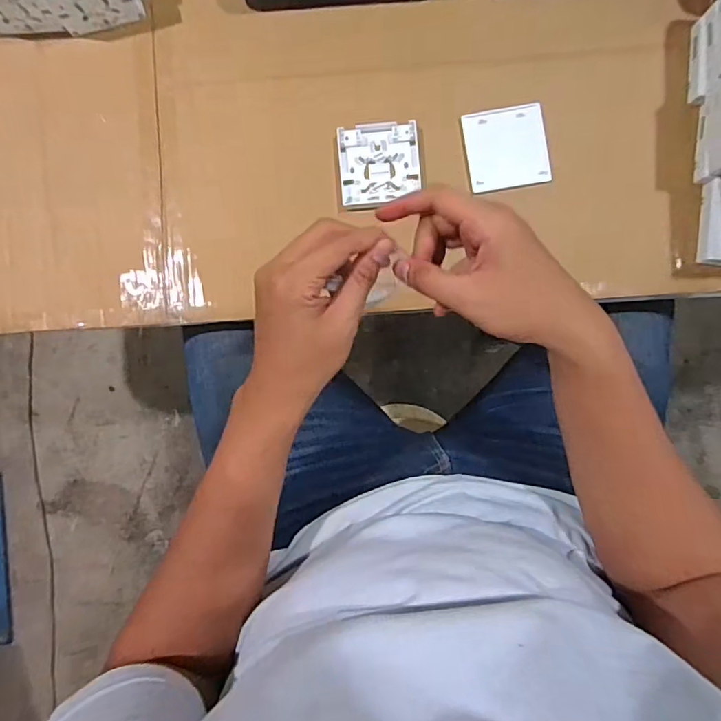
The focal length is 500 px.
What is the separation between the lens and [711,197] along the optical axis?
524 millimetres

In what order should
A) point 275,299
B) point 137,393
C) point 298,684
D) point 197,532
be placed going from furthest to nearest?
point 137,393, point 197,532, point 275,299, point 298,684

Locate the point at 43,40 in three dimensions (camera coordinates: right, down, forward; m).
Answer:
(-0.364, -0.367, 0.571)

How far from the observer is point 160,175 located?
0.56m

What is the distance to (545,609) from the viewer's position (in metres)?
0.30

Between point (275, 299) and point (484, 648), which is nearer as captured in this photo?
point (484, 648)

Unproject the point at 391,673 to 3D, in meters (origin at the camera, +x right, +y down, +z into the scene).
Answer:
(0.016, 0.168, 0.266)

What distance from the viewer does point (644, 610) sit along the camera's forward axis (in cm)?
40.3

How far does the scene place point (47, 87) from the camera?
579mm

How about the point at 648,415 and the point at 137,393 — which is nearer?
the point at 648,415

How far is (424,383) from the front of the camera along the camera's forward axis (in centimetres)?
128.5

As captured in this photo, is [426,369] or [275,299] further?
[426,369]

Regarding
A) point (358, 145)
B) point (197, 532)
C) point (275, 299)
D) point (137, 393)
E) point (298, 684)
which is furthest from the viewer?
point (137, 393)

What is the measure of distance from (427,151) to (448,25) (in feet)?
0.44

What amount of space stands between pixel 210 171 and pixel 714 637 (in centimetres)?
60.7

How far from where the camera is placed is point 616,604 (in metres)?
0.40

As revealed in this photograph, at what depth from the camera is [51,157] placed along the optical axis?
57.7 centimetres

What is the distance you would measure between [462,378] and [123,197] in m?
0.92

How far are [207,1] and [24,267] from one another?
0.36 meters

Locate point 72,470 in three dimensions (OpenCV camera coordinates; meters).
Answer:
(-0.747, 0.285, 1.291)

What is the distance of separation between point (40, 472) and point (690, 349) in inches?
66.15

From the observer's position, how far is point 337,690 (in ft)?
0.86

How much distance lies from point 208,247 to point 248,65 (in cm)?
20.3
